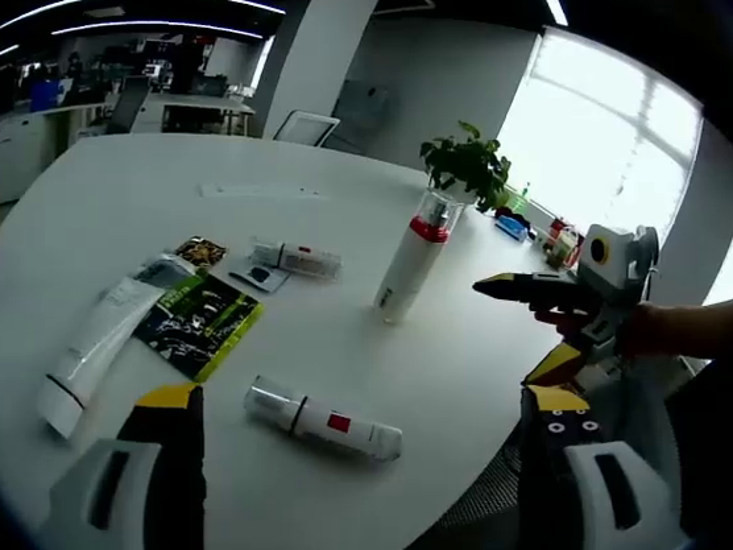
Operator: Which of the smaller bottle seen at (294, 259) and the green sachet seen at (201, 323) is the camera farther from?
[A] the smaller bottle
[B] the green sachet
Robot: [A]
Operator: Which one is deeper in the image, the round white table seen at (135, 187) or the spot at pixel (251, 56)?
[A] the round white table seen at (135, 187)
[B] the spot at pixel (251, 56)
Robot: [B]
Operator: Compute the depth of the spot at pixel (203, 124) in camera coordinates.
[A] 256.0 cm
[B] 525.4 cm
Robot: [A]
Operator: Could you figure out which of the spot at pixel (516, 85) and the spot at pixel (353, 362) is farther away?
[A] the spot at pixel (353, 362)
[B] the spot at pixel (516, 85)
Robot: [B]
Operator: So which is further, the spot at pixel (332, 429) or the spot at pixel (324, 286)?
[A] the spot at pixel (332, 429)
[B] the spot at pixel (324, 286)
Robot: [B]
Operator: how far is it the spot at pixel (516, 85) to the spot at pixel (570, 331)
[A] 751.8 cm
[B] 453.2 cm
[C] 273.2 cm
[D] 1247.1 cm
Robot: [C]
